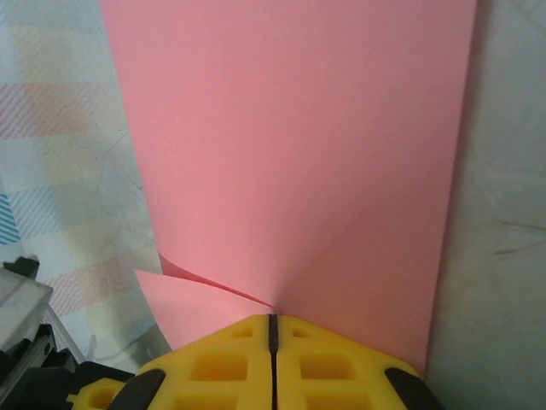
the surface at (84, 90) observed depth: 15.8cm
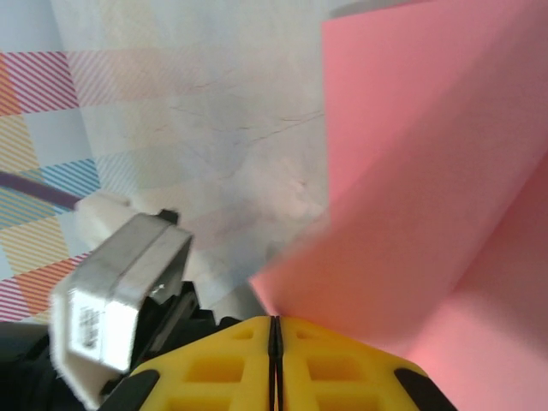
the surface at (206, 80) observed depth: 17.2cm
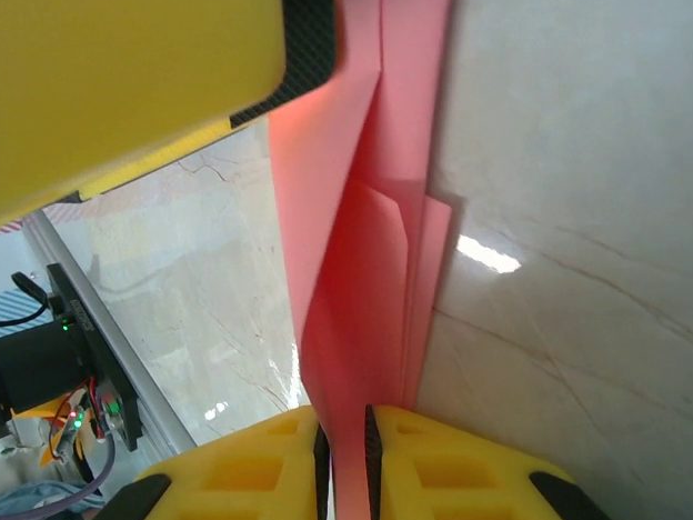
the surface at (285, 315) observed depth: 11.6cm
